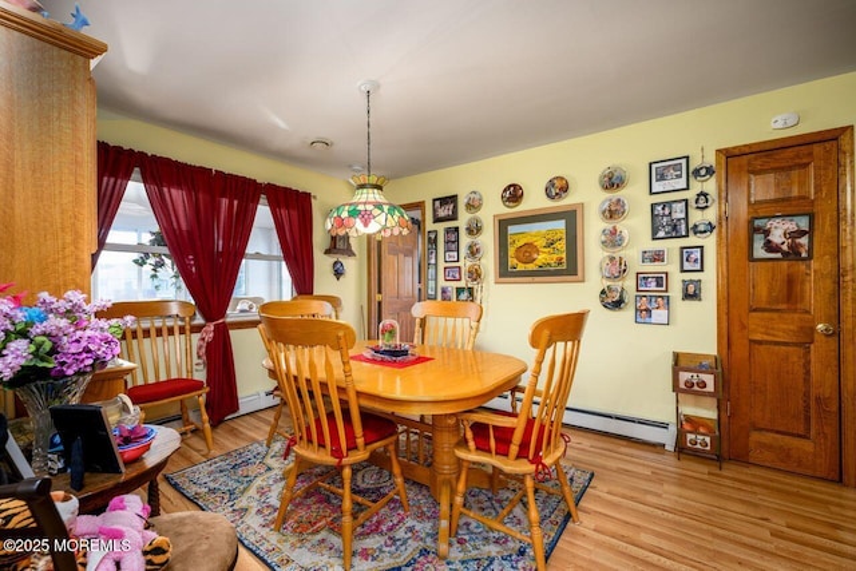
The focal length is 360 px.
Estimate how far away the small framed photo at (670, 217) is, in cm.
271.7
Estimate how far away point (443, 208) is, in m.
3.885
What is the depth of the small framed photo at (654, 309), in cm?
277.9
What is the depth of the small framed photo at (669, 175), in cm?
271.5
